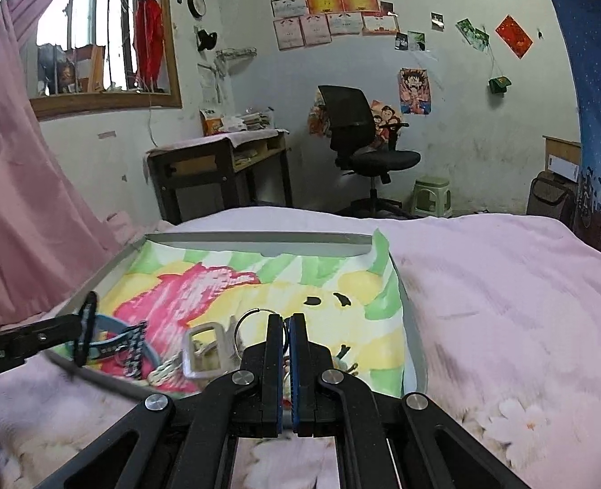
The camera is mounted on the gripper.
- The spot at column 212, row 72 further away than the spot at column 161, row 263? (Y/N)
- Y
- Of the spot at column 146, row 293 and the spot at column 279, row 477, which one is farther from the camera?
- the spot at column 146, row 293
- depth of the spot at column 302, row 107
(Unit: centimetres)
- 193.4 centimetres
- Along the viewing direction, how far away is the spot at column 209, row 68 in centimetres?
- 155.1 centimetres
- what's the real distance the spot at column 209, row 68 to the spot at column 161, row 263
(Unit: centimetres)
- 177.6 centimetres
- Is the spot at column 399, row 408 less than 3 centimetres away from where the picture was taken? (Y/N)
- N
